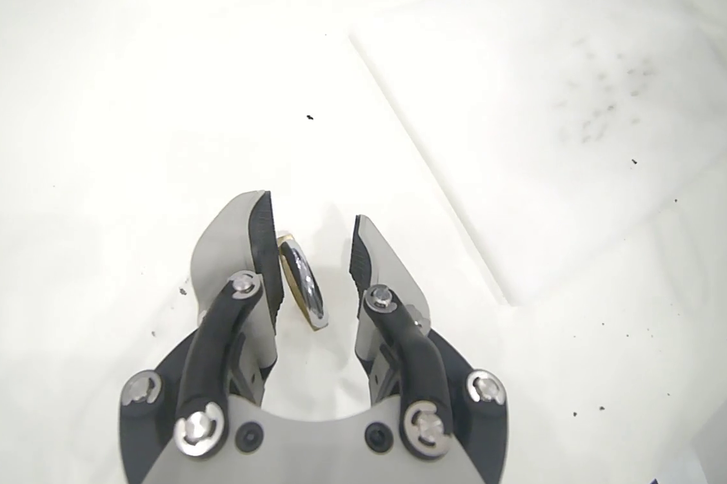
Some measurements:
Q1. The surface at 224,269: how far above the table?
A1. 0.078 meters

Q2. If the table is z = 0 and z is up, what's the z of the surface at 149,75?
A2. 0.000 meters

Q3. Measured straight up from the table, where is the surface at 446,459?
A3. 0.115 meters

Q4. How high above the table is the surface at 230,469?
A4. 0.113 meters

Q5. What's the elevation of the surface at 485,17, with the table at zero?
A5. 0.000 meters

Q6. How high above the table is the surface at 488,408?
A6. 0.106 meters

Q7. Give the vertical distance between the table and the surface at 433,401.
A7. 0.109 meters

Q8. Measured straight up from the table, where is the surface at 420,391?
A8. 0.107 meters

